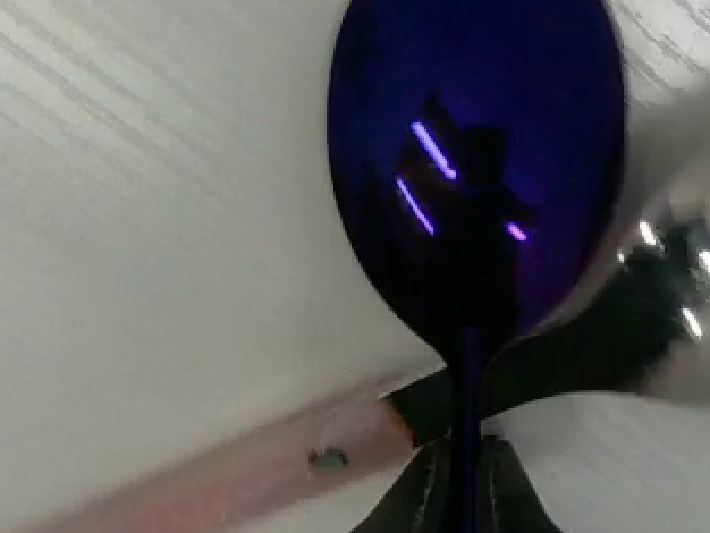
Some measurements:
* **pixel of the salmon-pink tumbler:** Not in the image.
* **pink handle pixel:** (180,513)
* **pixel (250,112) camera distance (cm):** 13
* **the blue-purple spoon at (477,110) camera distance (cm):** 11
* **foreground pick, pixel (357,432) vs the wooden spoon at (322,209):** Not in view.
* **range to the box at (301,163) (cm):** Not in frame.
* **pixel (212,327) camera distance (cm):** 15
